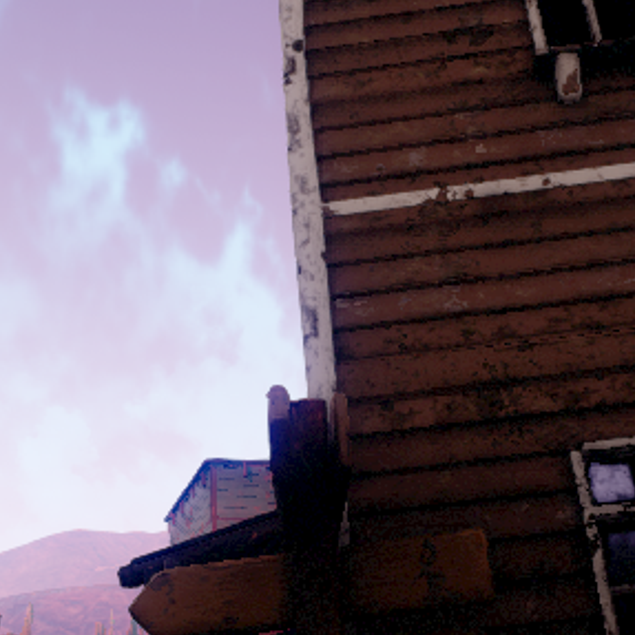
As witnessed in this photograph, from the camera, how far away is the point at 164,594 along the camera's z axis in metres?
2.58

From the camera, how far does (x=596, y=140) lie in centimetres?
445

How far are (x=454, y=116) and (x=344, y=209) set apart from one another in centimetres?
95

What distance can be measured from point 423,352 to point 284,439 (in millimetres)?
2289

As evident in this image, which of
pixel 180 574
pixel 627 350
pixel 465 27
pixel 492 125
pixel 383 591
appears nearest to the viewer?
pixel 383 591

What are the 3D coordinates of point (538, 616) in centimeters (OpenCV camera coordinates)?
(106, 143, 312)

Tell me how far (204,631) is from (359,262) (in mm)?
2408

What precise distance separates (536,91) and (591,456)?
240 centimetres

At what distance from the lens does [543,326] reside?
3.91 m

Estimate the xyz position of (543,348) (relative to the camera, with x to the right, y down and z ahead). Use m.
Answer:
(1.23, 0.18, 3.82)

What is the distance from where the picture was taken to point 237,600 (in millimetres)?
2504

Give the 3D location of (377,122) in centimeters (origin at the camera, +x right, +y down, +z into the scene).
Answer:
(40, -117, 477)

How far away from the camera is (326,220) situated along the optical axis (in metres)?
4.46

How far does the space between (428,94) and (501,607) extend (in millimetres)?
3222

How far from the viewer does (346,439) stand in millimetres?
2178

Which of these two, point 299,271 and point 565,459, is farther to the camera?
point 299,271

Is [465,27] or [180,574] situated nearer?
[180,574]

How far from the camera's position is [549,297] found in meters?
3.97

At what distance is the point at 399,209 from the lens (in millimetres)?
4421

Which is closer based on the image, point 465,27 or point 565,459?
point 565,459

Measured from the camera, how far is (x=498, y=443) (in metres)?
3.59

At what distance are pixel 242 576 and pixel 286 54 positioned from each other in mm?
3674

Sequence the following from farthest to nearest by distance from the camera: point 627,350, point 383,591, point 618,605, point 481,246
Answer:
point 481,246, point 627,350, point 618,605, point 383,591
